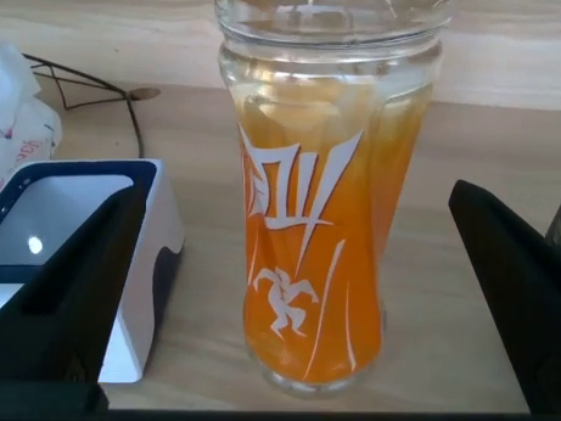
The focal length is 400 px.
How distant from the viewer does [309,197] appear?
118 mm

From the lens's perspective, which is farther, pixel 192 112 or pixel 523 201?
pixel 192 112

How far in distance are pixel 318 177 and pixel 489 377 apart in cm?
16.3

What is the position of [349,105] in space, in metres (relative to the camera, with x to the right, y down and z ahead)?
(0.017, -0.026, 0.099)

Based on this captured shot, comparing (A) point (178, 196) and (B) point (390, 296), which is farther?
(A) point (178, 196)

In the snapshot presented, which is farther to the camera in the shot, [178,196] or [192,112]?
[192,112]

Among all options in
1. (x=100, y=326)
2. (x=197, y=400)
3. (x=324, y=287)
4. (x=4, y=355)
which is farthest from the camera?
(x=197, y=400)

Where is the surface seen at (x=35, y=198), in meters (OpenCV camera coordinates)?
(-0.141, -0.007, 0.228)

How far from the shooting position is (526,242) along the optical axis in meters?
0.10

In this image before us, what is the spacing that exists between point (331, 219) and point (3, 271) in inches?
6.39

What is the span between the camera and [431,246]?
0.930 feet

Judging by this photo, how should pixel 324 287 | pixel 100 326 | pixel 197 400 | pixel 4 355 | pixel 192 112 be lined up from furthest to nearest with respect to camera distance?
pixel 192 112
pixel 197 400
pixel 324 287
pixel 100 326
pixel 4 355

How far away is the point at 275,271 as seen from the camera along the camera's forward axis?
14.6cm

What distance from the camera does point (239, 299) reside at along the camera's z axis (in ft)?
0.82

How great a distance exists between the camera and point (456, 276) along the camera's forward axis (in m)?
0.26

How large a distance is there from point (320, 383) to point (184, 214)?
0.19m

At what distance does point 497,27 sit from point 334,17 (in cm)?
42.1

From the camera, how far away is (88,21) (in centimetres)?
55.2

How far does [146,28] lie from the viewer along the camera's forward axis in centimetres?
53.8

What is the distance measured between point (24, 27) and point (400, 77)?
0.68 meters

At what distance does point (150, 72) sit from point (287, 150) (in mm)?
535

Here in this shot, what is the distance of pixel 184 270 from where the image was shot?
0.27 metres

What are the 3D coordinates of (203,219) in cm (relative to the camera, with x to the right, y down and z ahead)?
(-6.0, 0.7, 31.7)
